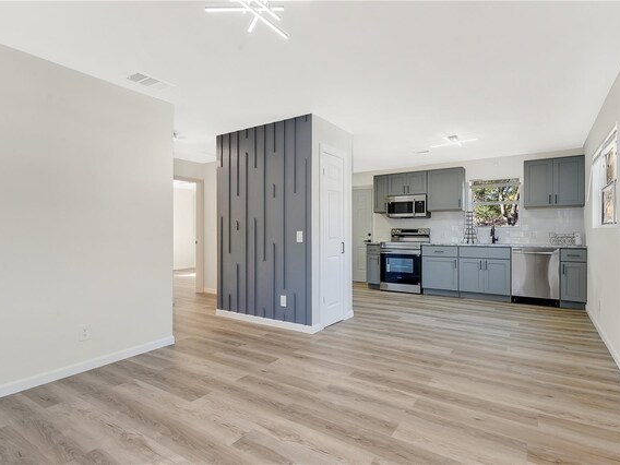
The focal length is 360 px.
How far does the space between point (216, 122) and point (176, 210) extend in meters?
7.25

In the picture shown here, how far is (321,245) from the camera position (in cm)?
420

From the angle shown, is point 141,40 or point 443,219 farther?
point 443,219

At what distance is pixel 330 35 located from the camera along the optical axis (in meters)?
2.44

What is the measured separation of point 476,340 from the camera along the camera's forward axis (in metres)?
3.78

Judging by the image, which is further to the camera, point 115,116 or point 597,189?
point 597,189

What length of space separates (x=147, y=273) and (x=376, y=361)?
2.28m

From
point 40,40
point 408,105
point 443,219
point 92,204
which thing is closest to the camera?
point 40,40

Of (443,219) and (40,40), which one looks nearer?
(40,40)

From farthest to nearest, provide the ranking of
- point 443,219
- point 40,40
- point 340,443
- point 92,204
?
point 443,219, point 92,204, point 40,40, point 340,443

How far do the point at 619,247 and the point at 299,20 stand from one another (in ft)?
9.99

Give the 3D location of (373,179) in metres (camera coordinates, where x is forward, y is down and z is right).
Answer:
(7.52, -1.11, 1.34)

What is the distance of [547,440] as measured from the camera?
195cm

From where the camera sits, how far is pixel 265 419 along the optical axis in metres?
2.17

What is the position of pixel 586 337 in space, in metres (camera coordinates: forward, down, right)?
(3.82, 1.12, 2.94)

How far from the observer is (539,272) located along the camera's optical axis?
5.45 metres

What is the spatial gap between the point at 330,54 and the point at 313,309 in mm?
2607

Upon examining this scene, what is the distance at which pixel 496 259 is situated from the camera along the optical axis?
19.0ft

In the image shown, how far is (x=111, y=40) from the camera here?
2.52 meters

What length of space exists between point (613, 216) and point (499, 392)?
2068mm

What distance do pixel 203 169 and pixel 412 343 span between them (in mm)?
4916

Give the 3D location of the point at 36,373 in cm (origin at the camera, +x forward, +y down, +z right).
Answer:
(267, 105, -203)

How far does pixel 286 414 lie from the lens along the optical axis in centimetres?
224
